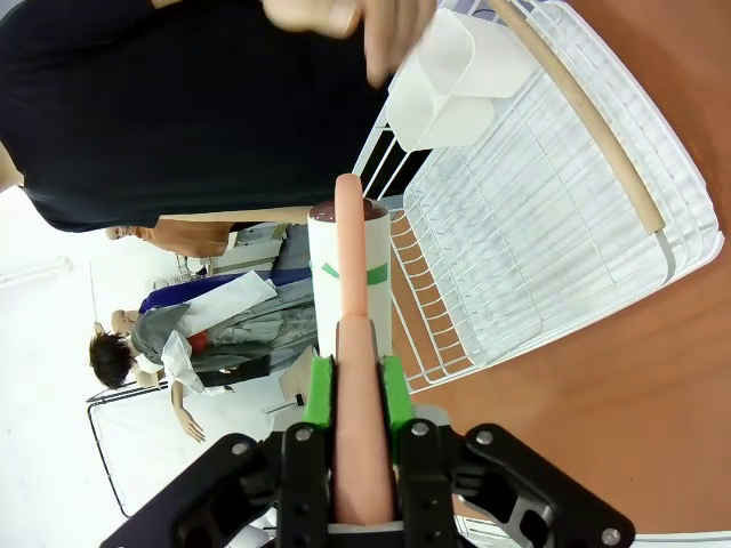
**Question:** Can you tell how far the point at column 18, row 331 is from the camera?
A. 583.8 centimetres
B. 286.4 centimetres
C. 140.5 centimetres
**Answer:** B

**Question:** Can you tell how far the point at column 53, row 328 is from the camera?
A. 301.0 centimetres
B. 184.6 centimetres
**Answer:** A

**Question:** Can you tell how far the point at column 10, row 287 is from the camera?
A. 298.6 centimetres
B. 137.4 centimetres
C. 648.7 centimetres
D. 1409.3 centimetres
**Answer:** A

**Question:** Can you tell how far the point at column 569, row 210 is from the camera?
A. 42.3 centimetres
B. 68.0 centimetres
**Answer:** A

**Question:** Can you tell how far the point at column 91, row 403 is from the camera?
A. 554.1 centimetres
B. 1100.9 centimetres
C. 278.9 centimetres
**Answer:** C

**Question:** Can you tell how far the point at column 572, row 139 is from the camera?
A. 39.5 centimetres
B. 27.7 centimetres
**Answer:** A

